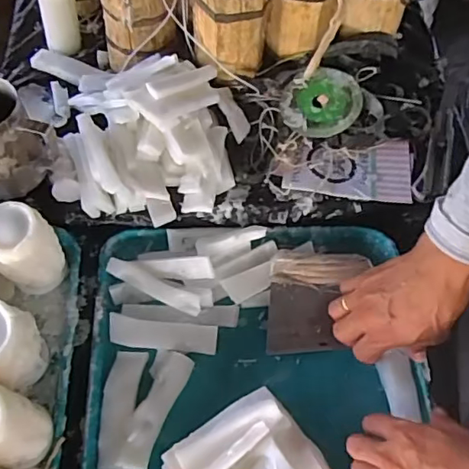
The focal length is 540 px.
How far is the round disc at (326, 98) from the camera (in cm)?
64.5
